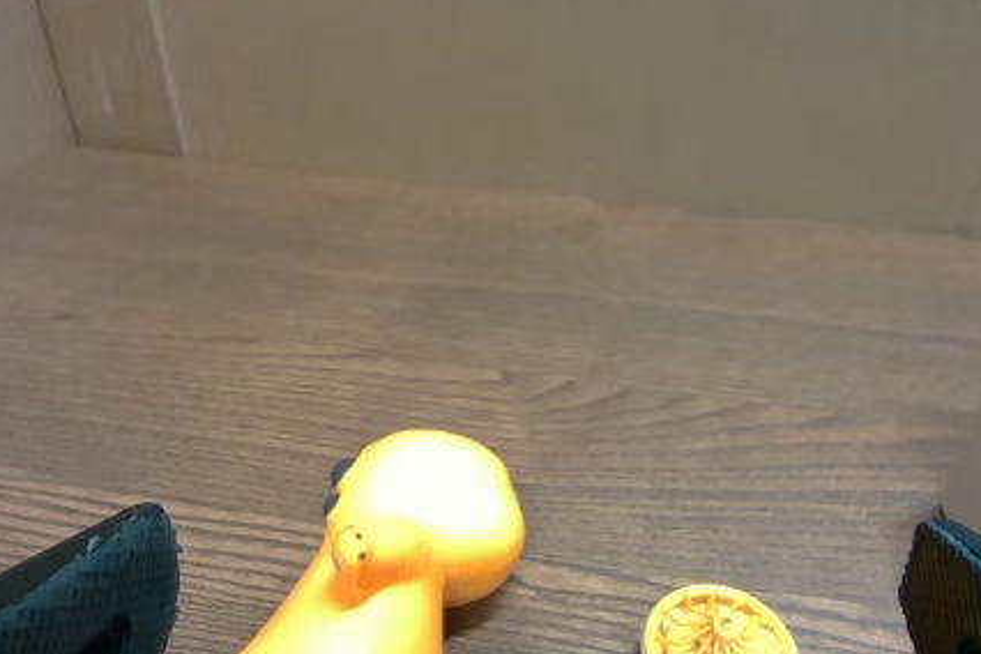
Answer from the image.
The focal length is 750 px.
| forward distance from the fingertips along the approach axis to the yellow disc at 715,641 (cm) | 10 |
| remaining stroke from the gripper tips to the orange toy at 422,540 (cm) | 10 |
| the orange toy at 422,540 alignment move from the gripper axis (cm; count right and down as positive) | -4, 10 |
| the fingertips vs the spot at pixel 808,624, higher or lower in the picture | higher |
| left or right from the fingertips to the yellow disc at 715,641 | right |
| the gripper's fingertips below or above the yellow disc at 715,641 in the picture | above |
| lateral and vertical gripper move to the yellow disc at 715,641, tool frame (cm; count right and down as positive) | 6, 15 |
